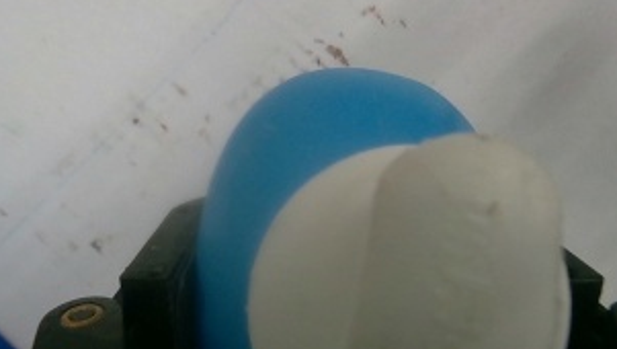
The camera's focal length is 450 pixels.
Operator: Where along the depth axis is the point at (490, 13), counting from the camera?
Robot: about 0.28 m
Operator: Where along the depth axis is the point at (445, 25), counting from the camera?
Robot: about 0.27 m
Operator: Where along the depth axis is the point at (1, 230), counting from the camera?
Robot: about 0.25 m
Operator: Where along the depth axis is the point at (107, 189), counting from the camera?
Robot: about 0.26 m
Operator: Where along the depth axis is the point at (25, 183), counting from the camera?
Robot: about 0.25 m
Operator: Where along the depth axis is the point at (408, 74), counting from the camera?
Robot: about 0.27 m
